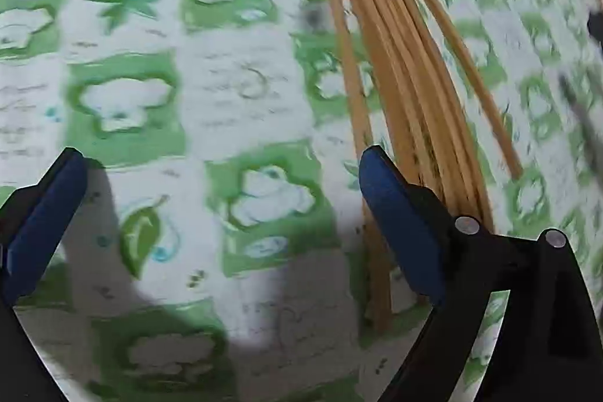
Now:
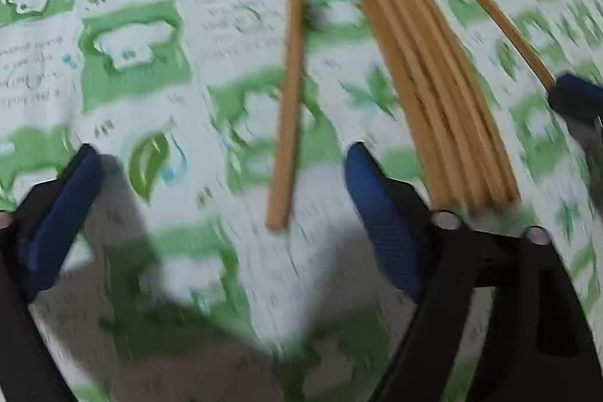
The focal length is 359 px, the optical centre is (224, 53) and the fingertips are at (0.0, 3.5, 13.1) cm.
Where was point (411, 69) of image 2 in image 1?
[415, 143]
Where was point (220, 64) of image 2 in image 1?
[219, 136]
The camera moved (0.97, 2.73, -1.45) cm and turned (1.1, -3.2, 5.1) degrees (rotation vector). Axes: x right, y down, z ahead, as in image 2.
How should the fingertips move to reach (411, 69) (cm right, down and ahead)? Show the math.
Match in image 1: (415, 143)
Lens distortion: too large to triangulate
Depth ~ 14.1 cm
Right of the camera ~ 8.1 cm
Down from the camera ~ 0.7 cm
Offset = (right, down, depth) - fingertips = (8.1, 0.7, 14.1) - (0.0, 3.5, 13.1) = (8.1, -2.8, 1.0) cm
Would the fingertips close on that exact spot? no
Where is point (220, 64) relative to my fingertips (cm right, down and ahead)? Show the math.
Match in image 1: (219, 136)
Lens distortion: small
Without the rotation = (219, 136) rotated by (-1.1, 3.2, -5.1) degrees = (247, 143)
Parallax in y = 143 - 64 = 79 px
Pixels from centre = 143 - 53 = 90 px
Depth = (focal length * move down - pixels from centre * move ahead) / parallax = (359 * 2.73 - 90 * (-1.45)) / 79 = (980.07 - (-130.5)) / 79 = 1110.57 / 79 = 14.1 cm
Right of the camera = (x - centre x) * depth / focal length = (220 - 224) * 14.1 / 359 = -0.2 cm
Down from the camera = (y - centre y) * depth / focal length = (64 - 53) * 14.1 / 359 = 0.4 cm
Offset = (right, down, depth) - fingertips = (-0.2, 0.4, 14.1) - (0.0, 3.5, 13.1) = (-0.2, -3.1, 1.0) cm
Would the fingertips close on that exact spot? no
